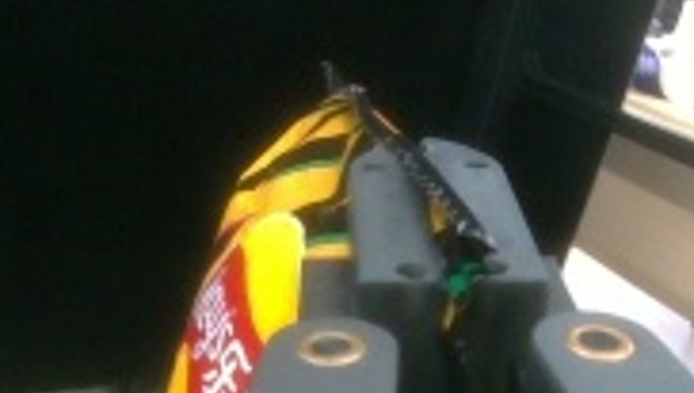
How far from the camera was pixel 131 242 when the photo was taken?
142.7 centimetres

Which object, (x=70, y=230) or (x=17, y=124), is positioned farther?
(x=70, y=230)

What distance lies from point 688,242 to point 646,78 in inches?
16.62

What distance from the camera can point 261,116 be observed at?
1.441m

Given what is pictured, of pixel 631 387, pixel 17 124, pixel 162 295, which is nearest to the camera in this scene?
pixel 631 387

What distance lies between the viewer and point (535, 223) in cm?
152.9

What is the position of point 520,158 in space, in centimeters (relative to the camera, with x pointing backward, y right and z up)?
(-154.6, 32.2, 7.2)

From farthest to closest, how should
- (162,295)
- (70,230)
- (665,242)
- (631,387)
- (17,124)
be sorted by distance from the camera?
(665,242), (162,295), (70,230), (17,124), (631,387)

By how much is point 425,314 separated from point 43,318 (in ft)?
4.729

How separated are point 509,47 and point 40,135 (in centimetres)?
81.6

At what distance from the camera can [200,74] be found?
4.447 ft

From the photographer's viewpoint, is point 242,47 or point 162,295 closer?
point 242,47

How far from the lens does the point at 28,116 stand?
1251 mm

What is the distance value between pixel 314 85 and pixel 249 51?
0.142 meters

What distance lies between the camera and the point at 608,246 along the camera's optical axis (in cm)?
202.5

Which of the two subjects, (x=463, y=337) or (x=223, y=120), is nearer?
(x=463, y=337)

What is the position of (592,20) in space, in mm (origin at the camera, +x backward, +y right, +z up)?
(-1424, 425, 304)

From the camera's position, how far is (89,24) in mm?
1237

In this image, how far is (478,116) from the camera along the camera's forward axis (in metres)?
1.552

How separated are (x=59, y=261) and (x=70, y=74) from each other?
323mm

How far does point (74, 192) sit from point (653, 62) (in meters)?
1.392

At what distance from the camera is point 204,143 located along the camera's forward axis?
1.411 m

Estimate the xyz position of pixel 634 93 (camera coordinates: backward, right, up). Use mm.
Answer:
(-1952, 679, 245)
